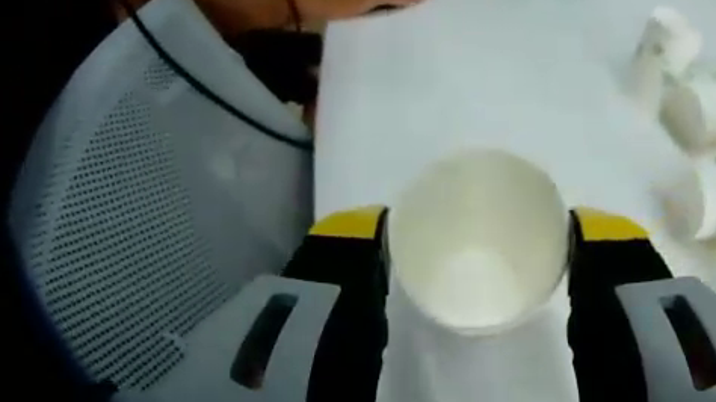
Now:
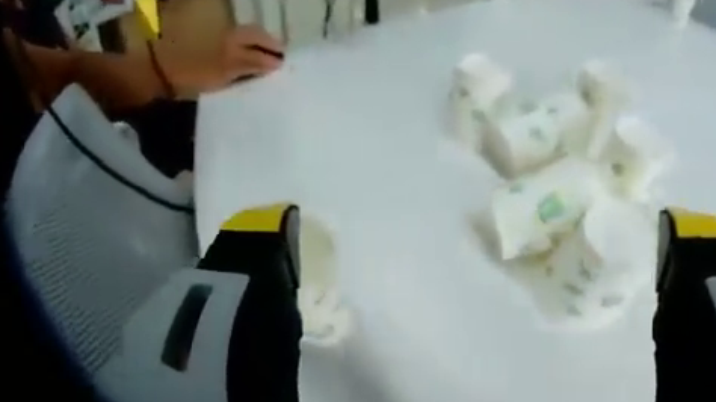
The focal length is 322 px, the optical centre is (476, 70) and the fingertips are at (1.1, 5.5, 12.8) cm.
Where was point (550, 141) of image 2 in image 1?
out of view
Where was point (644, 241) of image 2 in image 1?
out of view
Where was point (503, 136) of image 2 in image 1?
[698, 102]
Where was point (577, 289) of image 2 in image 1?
out of view
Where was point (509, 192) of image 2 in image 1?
[715, 163]
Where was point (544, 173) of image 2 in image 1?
out of view
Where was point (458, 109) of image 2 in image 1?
[645, 67]
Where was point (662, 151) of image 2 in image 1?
out of view
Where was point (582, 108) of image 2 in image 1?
out of view
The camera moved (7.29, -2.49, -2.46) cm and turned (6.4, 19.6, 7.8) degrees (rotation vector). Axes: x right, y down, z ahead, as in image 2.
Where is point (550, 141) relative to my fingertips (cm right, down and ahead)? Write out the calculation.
In image 1: out of view, so can't triangulate
Estimated depth ≈ 27.4 cm
Right of the camera ≈ 6.5 cm
Down from the camera ≈ 6.3 cm
Offset = (right, down, depth) - fingertips = (6.5, 6.3, 27.4) - (1.1, 5.5, 12.8) = (5.4, 0.8, 14.6) cm
Would closing now pinch that exact spot? no
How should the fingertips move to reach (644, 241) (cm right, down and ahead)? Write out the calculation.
In image 1: out of view, so can't triangulate
Estimated depth ≈ 14.1 cm
Right of the camera ≈ 9.2 cm
Down from the camera ≈ 9.4 cm
Offset = (right, down, depth) - fingertips = (9.2, 9.4, 14.1) - (1.1, 5.5, 12.8) = (8.1, 3.9, 1.3) cm
Would closing now pinch that exact spot? no
